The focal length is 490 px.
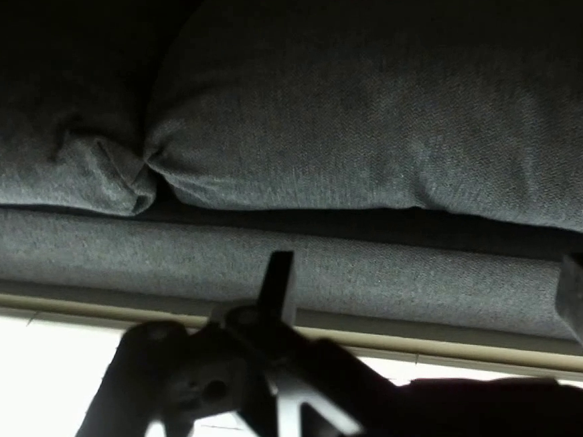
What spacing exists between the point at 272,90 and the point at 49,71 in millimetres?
204

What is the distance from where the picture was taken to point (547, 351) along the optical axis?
57.9 centimetres

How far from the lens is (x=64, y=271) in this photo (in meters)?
0.640

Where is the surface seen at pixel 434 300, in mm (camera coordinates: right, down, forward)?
(166, 96, 559)

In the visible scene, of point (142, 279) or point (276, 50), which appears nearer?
point (276, 50)

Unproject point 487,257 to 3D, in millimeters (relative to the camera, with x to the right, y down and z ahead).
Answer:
(204, 41, 497)

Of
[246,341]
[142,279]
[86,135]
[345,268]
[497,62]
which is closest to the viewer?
[246,341]

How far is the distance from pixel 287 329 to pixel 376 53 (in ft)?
1.145

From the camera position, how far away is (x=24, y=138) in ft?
1.579

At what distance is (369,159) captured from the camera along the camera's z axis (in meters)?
0.443

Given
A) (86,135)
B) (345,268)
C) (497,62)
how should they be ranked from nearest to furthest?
(497,62)
(86,135)
(345,268)

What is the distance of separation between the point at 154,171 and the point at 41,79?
0.418ft

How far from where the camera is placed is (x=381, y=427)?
7.2cm

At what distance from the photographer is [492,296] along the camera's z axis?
538 millimetres

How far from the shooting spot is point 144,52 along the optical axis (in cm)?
47.1

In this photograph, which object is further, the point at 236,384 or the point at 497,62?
the point at 497,62

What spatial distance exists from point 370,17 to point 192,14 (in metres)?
0.163

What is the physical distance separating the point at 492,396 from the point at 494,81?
368 mm

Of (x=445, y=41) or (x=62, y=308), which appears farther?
(x=62, y=308)

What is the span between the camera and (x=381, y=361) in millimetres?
633

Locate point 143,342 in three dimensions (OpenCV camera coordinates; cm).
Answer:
(-3.1, 2.6, 10.6)

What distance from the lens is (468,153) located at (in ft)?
1.390

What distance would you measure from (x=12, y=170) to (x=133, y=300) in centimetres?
22.6
